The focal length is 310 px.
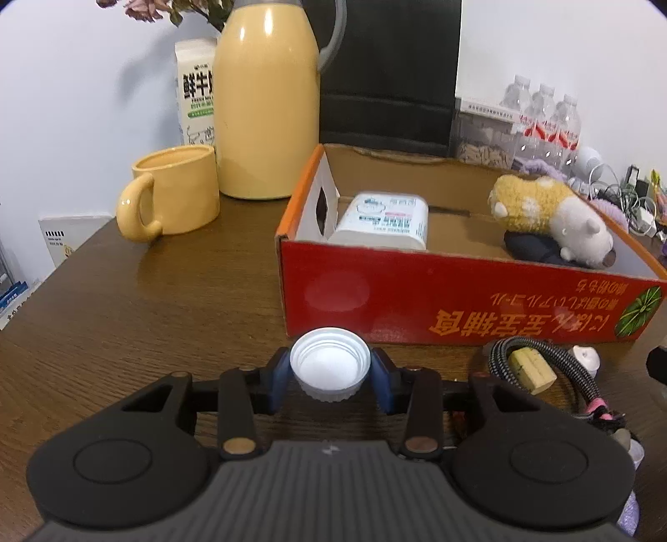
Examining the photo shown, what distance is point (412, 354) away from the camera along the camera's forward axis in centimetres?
18.0

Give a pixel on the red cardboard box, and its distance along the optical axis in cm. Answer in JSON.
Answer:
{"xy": [417, 300], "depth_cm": 16.1}

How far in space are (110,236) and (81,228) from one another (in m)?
0.66

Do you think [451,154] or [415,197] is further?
[451,154]

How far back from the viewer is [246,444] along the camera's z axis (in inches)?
2.34

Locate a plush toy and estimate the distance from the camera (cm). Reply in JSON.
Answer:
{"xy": [550, 217], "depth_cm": 23.9}

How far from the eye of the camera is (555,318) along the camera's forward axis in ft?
0.54

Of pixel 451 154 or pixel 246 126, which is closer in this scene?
pixel 246 126

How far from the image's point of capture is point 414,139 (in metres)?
0.44

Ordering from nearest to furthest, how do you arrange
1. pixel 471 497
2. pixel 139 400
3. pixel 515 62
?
pixel 471 497 → pixel 139 400 → pixel 515 62

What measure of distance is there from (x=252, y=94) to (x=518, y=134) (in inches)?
15.79

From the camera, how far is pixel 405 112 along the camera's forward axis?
0.42m

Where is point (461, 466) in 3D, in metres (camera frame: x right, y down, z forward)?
(0.026, 0.037, 0.050)

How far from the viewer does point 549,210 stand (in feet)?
0.78

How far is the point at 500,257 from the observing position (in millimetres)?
281

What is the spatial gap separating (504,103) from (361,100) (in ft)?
0.97

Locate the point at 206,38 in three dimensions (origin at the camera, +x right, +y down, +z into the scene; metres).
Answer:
(-0.195, -0.374, 0.350)

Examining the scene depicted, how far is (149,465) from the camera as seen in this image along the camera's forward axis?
4.6 cm

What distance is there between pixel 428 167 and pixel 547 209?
14.5cm

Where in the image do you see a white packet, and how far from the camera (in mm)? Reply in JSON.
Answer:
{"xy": [383, 223], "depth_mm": 200}
